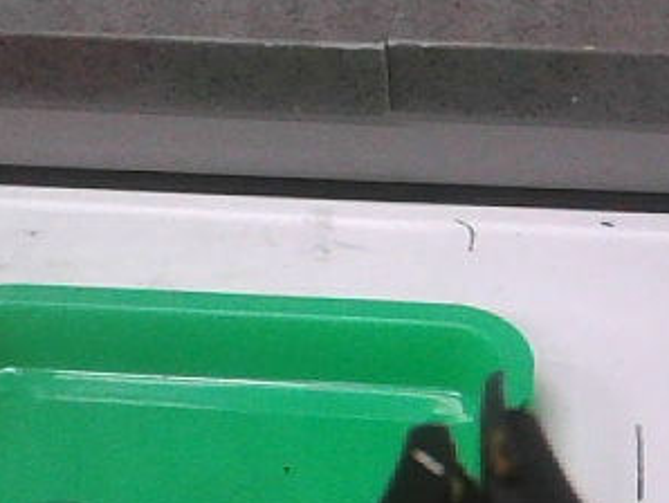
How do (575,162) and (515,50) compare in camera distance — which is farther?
(575,162)

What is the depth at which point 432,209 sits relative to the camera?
57.1cm

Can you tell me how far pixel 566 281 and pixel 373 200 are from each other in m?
0.119

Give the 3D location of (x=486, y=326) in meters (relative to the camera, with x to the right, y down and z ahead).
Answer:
(0.062, 0.031, 0.447)

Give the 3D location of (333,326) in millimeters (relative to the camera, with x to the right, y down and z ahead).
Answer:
(0, 31, 461)

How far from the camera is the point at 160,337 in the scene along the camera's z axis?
479mm

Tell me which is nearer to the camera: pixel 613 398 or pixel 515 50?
pixel 613 398

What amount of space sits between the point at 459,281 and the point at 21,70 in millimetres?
243

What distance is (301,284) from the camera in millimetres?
532

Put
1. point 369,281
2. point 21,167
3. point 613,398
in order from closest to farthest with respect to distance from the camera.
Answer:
point 613,398 → point 369,281 → point 21,167

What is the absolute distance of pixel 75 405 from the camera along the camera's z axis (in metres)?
0.477

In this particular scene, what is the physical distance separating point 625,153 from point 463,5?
0.110m

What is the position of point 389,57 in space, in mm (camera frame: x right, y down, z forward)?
(26, -92, 520)

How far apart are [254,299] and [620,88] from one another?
0.639 ft

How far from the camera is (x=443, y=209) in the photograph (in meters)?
0.570

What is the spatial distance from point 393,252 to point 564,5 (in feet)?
0.490

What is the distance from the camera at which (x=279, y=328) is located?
467mm

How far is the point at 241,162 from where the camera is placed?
0.592 meters

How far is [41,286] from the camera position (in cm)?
49.7

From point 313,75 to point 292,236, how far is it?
0.083 metres

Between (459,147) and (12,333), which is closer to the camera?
(12,333)

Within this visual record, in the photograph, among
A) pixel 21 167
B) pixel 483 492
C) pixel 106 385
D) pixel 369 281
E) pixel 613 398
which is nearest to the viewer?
pixel 483 492

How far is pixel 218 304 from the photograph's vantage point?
0.474 m
